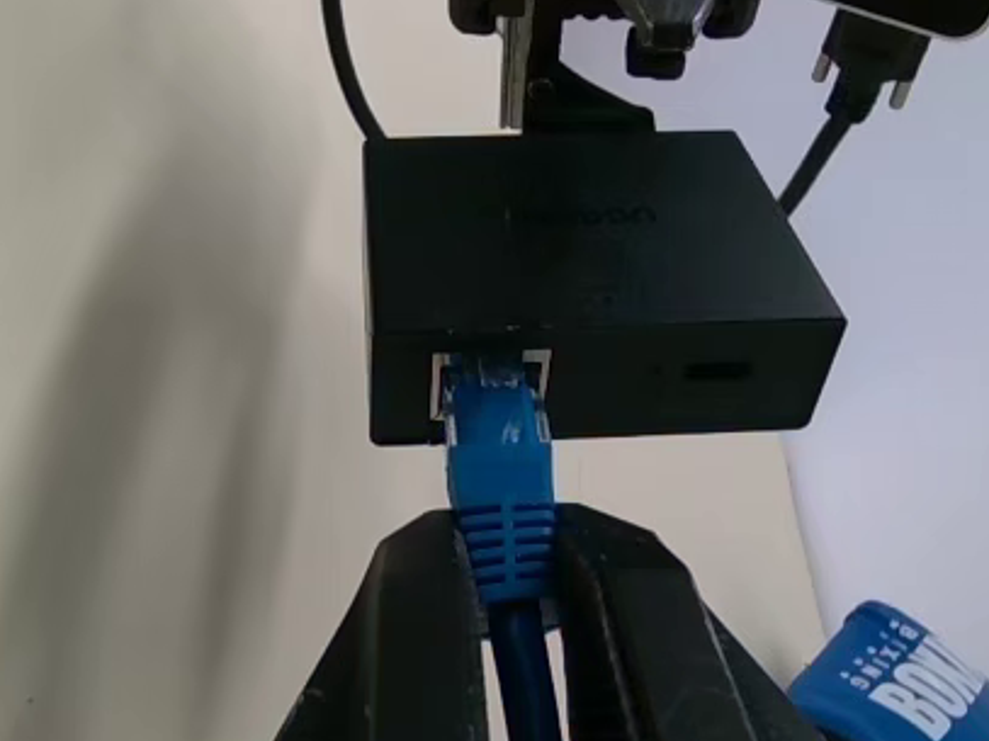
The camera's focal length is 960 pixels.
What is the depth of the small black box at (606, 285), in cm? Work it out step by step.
Real size ≈ 6.0 cm
Edges: (368, 292), (820, 279)
Size in pixels = √((820 − 368)² + (292 − 279)²) = 452 px
Distance from the camera = focal length × real size ÷ size in pixels = 960 × 6.0 ÷ 452 = 12.7 cm
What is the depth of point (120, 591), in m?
0.188
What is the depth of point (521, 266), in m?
0.125
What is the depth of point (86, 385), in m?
0.203
